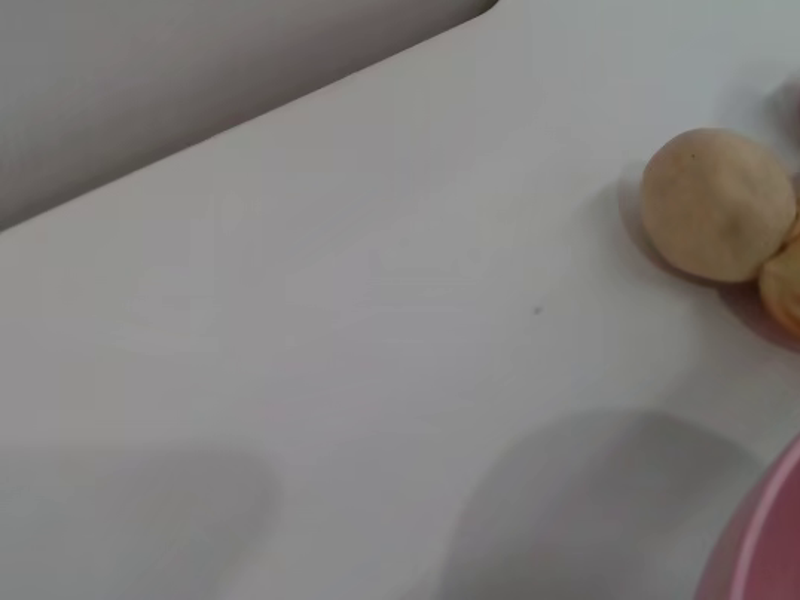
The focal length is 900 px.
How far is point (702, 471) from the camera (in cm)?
32.5
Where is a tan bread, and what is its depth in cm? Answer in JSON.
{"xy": [718, 199], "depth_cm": 35.2}
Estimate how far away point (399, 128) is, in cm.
39.1
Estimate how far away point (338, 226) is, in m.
0.352
